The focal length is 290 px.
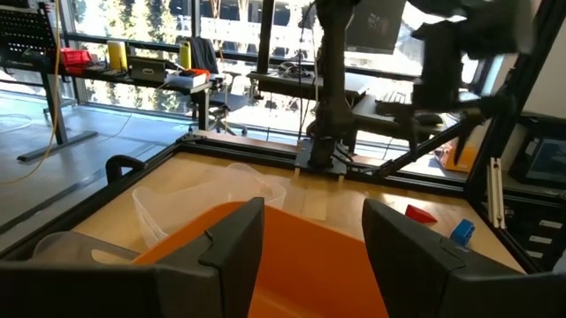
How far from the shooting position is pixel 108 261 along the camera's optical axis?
32.4 centimetres

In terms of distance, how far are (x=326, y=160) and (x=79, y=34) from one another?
402.2cm

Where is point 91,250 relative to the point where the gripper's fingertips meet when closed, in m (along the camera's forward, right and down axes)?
(0.209, -0.229, 0.082)

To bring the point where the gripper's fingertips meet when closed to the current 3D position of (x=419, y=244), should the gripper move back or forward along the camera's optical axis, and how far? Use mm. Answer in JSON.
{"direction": "back", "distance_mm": 42}

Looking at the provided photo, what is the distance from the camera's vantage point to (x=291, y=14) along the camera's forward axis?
9.843ft

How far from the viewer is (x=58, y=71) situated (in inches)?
79.49

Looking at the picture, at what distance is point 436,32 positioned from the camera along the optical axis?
0.410m

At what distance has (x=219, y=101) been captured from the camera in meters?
2.970

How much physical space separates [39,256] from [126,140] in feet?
9.793

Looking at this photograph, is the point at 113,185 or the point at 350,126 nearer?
the point at 113,185

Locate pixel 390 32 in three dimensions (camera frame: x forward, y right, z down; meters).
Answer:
(1.205, 0.445, -0.547)

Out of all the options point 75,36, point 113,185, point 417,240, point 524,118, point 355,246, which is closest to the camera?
point 417,240

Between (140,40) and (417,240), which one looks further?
(140,40)

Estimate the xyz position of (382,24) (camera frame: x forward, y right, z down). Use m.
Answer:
(1.161, 0.396, -0.560)

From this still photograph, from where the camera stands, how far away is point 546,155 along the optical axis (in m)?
2.962

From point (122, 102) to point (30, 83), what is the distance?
90.5 centimetres

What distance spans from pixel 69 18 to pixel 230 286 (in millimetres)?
4523

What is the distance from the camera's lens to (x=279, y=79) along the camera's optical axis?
3.825 feet

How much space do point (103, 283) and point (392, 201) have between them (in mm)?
670

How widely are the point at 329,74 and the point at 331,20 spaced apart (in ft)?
0.351

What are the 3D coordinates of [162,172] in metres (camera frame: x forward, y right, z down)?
(0.639, -0.276, 0.026)

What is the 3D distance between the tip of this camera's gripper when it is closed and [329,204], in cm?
51.1

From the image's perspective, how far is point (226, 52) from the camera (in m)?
3.314

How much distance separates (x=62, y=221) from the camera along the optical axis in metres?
0.428

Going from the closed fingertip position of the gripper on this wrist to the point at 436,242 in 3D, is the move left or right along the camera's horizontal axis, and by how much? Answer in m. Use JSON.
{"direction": "right", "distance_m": 0.027}

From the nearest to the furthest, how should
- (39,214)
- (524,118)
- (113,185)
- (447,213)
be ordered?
1. (113,185)
2. (447,213)
3. (39,214)
4. (524,118)
